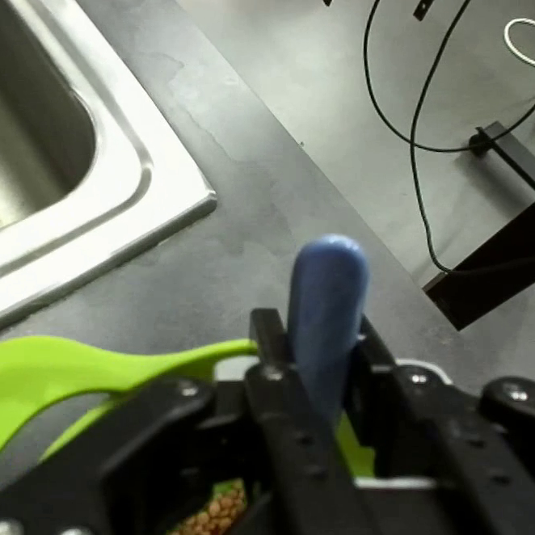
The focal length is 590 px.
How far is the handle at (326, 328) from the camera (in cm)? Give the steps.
Actual span ≈ 1.8 cm
Endpoints: (287, 322), (359, 334)
Span in the image = √((359 - 287)² + (334 - 322)²) = 73 px
Distance = focal length · actual span / span in the image = 590 · 1.8 / 73 = 14.5 cm
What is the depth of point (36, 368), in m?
0.175
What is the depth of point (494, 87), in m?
1.693
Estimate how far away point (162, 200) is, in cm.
30.2
